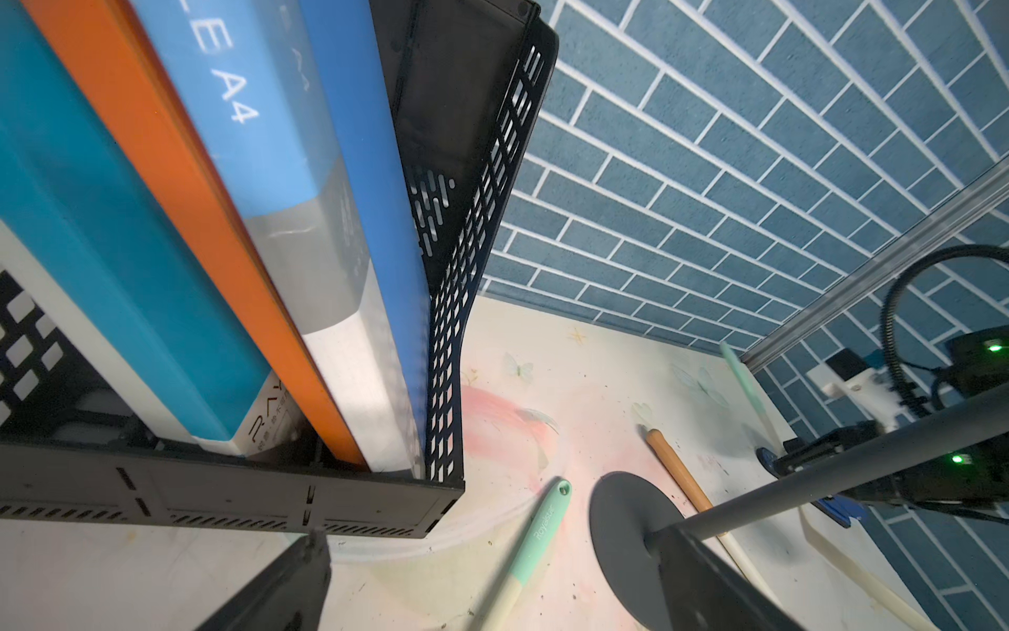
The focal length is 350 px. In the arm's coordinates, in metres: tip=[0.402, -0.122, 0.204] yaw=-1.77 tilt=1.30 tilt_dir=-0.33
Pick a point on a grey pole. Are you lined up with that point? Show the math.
Grey pole: at (846, 467)
Spot straight below the gripper: below the image
Error right in the image ~ 0.242 m
Error up in the image ~ 0.072 m
Image right, in the arm's axes = (cos(yaw), sin(yaw)) = (cos(-1.77), sin(-1.77)) = (-0.198, -0.980)
Image up, in the arm's axes = (-sin(yaw), cos(yaw)) = (0.980, -0.198)
Move = error right * image right + error up * image up = 0.242 * (-0.198, -0.980) + 0.072 * (0.980, -0.198) = (0.023, -0.251) m
Goal = tip + move = (0.402, -0.122) + (0.023, -0.251) = (0.425, -0.373) m
Length of the move = sqrt(0.023**2 + (-0.251)**2) = 0.252 m
Lined up (within 0.02 m)? 0.252 >= 0.02, so no
